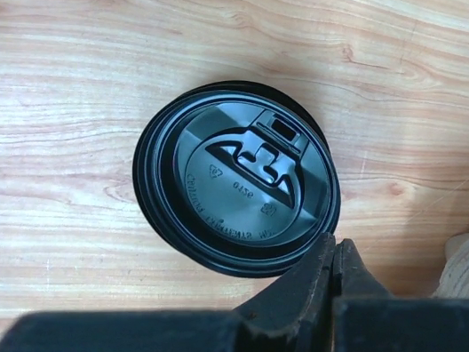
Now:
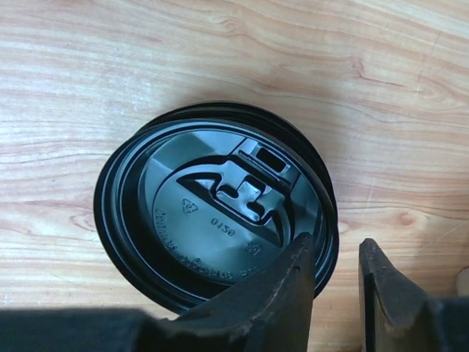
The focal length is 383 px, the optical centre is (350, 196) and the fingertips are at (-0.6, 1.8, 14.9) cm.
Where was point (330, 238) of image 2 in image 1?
[333, 201]
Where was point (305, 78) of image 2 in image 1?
[302, 63]
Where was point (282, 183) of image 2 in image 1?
[293, 151]
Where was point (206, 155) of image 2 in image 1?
[230, 127]
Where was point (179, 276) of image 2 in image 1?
[207, 235]
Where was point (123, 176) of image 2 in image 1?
[162, 145]
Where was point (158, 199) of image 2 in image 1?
[190, 165]
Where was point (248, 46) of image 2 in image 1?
[254, 36]
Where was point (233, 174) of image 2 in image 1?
[252, 142]
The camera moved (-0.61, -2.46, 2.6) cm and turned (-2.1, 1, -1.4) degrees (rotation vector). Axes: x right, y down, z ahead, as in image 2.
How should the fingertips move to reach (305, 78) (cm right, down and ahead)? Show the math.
Match in image 1: (302, 63)
Lens distortion: small
With the camera's turn undone = (302, 63) rotated by (2.1, -1, 1.4) degrees = (298, 45)
Parallax in y = 45 − 78 = -33 px
Pixels from centre = 45 − 196 = -151 px
Depth = (focal length × move down − pixels from centre × move ahead) ÷ parallax = (383 × (-2.46) − (-151) × 2.6) ÷ (-33) = (-942.18 − (-392.6)) ÷ (-33) = -549.58 ÷ (-33) = 16.7 cm
Right of the camera = (x − centre x) × depth ÷ focal length = (305 − 350) × 16.7 ÷ 383 = -2.0 cm
Down from the camera = (y − centre y) × depth ÷ focal length = (78 − 196) × 16.7 ÷ 383 = -5.1 cm
Offset = (right, down, depth) − fingertips = (-2.0, -5.1, 16.7) − (-0.6, 1.8, 14.9) = (-1.4, -6.9, 1.8) cm
Is that point where the fingertips would close? no
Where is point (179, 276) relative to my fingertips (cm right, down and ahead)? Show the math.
Match in image 1: (207, 235)
Lens distortion: small
With the camera's turn undone = (207, 235) rotated by (2.1, -1, 1.4) degrees = (199, 217)
Parallax in y = 217 − 276 = -59 px
Pixels from centre = 217 − 196 = 21 px
Depth = (focal length × move down − pixels from centre × move ahead) ÷ parallax = (383 × (-2.46) − 21 × 2.6) ÷ (-59) = (-942.18 − 54.6) ÷ (-59) = -996.78 ÷ (-59) = 16.9 cm
Right of the camera = (x − centre x) × depth ÷ focal length = (179 − 350) × 16.9 ÷ 383 = -7.5 cm
Down from the camera = (y − centre y) × depth ÷ focal length = (276 − 196) × 16.9 ÷ 383 = 3.5 cm
Offset = (right, down, depth) − fingertips = (-7.5, 3.5, 16.9) − (-0.6, 1.8, 14.9) = (-6.9, 1.7, 2.0) cm
Is that point where the fingertips would close? no
